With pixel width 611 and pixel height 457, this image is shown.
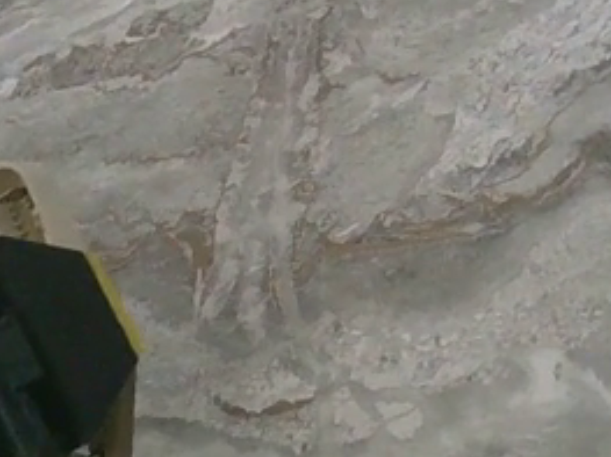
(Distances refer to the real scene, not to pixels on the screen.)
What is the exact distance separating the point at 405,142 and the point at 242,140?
0.245ft

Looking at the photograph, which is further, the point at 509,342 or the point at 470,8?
the point at 470,8

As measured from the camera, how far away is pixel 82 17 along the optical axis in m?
0.478

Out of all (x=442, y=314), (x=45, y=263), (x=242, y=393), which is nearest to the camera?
(x=45, y=263)

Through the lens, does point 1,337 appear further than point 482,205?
No

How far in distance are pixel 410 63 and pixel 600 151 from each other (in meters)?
0.088

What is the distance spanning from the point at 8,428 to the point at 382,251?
0.159 m

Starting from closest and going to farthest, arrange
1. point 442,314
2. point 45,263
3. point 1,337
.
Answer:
point 1,337, point 45,263, point 442,314

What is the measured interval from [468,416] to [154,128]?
20.5 centimetres

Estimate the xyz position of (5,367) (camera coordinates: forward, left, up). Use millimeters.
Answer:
(200, 68, -32)

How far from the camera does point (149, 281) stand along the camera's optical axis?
36.4 centimetres

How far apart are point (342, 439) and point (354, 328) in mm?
39

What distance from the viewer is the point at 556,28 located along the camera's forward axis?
0.331 meters

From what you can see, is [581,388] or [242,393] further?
[242,393]

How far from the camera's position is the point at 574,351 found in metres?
0.270

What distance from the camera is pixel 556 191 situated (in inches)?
11.78

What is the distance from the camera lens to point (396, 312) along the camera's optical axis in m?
0.305

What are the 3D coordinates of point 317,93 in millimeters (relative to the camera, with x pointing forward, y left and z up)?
(371, -4, 53)

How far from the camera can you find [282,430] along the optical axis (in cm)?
30.2

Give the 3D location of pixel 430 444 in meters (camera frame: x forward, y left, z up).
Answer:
(0.276, -0.038, -0.067)

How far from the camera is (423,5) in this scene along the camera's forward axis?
367mm

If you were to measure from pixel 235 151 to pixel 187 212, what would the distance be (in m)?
0.032

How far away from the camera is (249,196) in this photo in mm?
361
